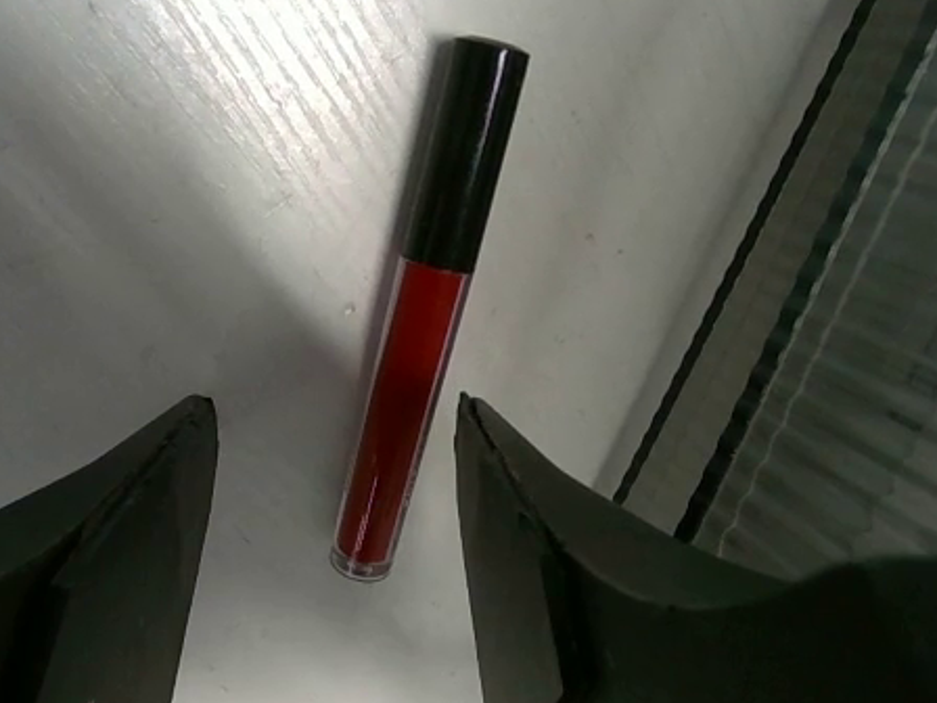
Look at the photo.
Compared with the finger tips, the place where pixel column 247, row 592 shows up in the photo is lower.
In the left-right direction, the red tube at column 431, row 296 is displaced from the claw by 1.7 cm to the right.
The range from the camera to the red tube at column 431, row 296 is 14.4 cm.
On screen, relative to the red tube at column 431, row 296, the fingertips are lower.
